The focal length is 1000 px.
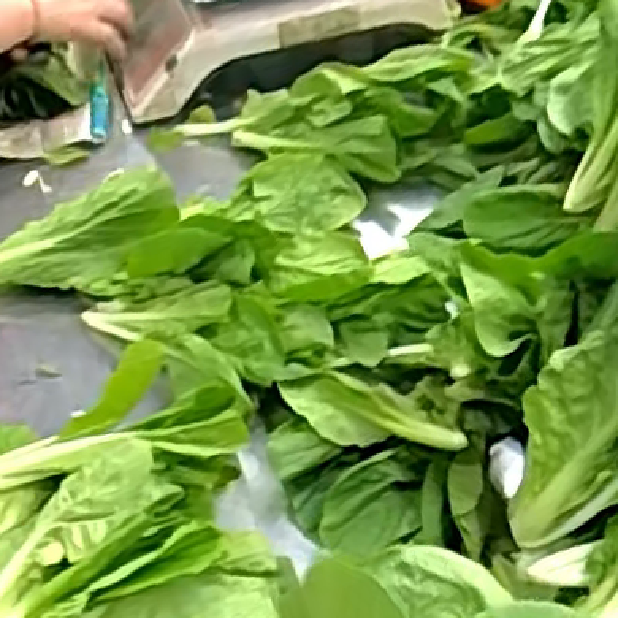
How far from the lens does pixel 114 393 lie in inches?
23.98

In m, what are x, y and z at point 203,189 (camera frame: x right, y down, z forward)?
(-0.092, -0.104, 0.863)

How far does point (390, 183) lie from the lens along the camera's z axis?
82.9cm

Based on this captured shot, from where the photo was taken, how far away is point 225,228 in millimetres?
680

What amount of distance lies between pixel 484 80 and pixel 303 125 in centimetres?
16.4

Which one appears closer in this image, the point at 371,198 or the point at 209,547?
the point at 209,547

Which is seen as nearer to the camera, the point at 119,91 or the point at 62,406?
the point at 62,406

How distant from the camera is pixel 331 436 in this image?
61.6 centimetres

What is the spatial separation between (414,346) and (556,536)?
0.611ft

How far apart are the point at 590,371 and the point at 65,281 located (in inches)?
16.13

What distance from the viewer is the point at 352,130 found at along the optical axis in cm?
82.6

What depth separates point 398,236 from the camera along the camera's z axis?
0.833 metres

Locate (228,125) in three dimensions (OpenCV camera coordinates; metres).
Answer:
(-0.072, -0.163, 0.889)

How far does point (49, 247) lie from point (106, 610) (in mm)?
329

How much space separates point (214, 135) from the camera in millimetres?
896

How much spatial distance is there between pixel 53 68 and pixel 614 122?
0.581 metres

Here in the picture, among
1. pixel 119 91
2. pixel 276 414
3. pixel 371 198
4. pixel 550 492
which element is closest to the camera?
pixel 550 492

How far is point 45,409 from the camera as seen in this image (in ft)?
2.266

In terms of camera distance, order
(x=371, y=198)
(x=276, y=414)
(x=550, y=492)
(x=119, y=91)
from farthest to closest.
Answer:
(x=119, y=91)
(x=371, y=198)
(x=276, y=414)
(x=550, y=492)

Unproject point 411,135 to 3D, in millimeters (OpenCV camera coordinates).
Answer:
(85, -145, 847)

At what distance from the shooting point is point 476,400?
634 millimetres

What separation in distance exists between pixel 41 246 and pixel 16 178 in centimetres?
18.3
